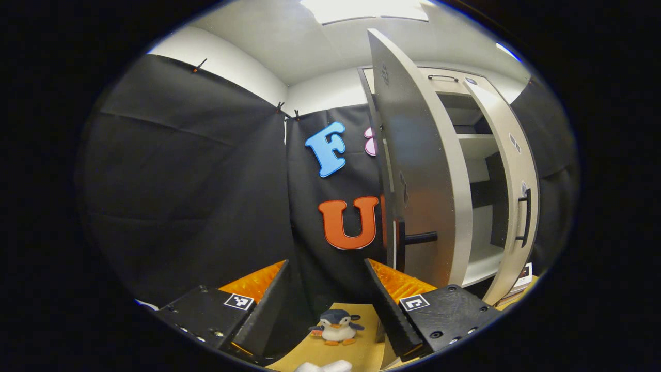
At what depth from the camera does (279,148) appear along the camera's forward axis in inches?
37.96

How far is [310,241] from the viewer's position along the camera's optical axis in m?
0.942

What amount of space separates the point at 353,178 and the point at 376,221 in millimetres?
307

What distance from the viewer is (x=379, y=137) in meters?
0.349

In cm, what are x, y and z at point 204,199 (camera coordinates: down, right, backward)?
(5.1, -46.8, -48.4)

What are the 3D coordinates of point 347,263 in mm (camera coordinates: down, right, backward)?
(507, 103, -879)

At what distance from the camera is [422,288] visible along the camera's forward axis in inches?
3.19

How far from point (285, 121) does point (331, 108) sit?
1.155 ft

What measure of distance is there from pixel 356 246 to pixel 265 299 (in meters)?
0.876

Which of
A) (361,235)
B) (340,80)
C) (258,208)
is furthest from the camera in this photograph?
(340,80)

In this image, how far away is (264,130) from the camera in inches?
32.70

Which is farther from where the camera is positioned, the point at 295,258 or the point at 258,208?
the point at 295,258

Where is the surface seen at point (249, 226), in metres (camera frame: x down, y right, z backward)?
(0.201, -0.366, -0.668)

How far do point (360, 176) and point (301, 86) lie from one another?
155.0 cm

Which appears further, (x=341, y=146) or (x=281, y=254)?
(x=341, y=146)

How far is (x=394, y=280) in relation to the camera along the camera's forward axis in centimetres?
10.0

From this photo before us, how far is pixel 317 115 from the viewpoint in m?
1.058

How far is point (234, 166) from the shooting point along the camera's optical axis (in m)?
0.639

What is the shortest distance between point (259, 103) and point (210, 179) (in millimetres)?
590

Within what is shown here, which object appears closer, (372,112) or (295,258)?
(372,112)

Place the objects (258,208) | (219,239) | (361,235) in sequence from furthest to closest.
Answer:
(361,235) → (258,208) → (219,239)

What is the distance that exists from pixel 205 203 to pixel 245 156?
1.071 feet

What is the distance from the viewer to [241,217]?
25.11 inches
